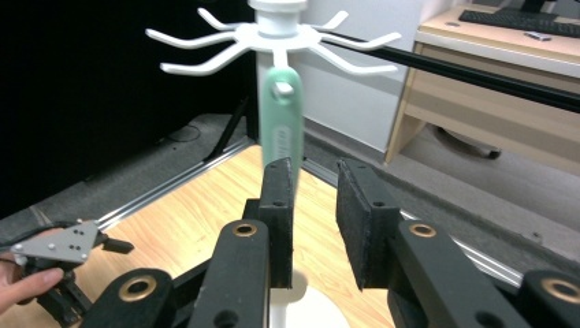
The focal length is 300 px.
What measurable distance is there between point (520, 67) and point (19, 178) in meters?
1.973

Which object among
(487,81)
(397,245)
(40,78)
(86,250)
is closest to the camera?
(397,245)

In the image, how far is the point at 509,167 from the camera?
1650 millimetres

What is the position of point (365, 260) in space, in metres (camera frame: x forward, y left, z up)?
(0.078, -0.020, -0.025)

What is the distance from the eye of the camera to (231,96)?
194.1cm

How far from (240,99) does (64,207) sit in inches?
45.21

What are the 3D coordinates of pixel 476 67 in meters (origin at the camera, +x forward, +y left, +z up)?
(1.147, -0.727, 0.374)

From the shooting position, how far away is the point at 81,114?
1.269 m

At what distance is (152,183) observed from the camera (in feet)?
5.114

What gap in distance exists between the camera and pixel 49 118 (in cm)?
118.1

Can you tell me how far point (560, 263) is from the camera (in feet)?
3.903

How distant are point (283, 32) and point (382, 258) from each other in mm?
102

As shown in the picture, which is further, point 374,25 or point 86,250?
point 374,25

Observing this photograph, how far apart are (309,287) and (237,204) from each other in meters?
0.229

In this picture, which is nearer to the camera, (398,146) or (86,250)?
(86,250)

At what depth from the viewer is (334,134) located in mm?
1789

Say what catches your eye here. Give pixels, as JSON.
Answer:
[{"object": "green handle", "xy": [281, 123]}]

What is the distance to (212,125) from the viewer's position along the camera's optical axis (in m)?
1.947
